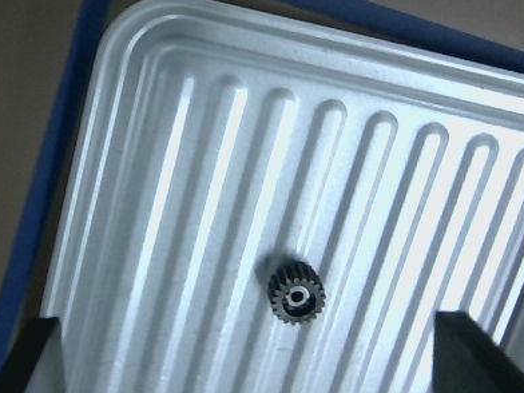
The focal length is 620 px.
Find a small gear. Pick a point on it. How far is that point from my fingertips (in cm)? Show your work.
Where the fingertips would meet: pixel (243, 329), depth ≈ 16.0 cm
Small gear: pixel (297, 296), depth ≈ 24.4 cm
Forward = object depth - fingertip depth = 24.4 - 16.0 = 8.4 cm
Right of the fingertips ≈ 2.7 cm
Down from the fingertips ≈ 1.7 cm
Distance = √(forward² + right² + down²) = √(8.4² + 2.7² + 1.7²) = 9.0 cm
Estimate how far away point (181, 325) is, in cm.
25.4
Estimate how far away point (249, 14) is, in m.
0.221
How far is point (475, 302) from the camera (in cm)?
25.3
